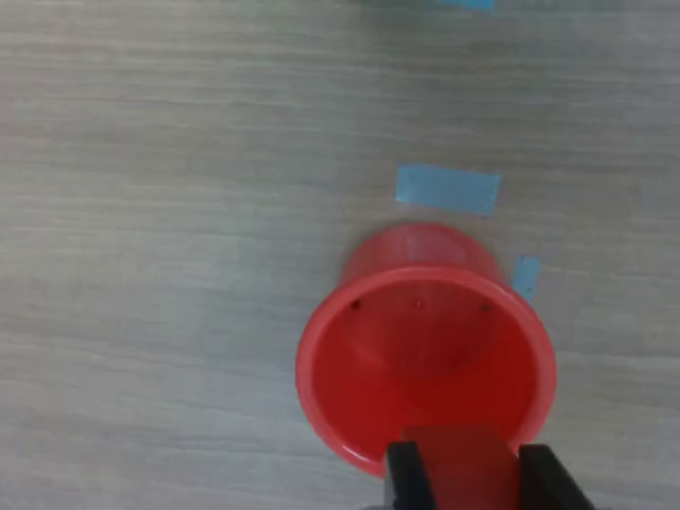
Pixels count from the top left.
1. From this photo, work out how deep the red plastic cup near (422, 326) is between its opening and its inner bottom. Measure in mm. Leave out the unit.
67
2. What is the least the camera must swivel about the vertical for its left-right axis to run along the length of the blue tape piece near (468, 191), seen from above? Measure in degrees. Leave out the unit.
8
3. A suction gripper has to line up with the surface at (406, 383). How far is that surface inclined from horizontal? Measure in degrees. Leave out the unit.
84
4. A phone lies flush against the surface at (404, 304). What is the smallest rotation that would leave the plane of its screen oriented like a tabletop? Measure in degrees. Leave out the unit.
1
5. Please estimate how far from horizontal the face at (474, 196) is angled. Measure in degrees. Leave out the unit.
1
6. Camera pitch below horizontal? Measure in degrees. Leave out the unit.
67
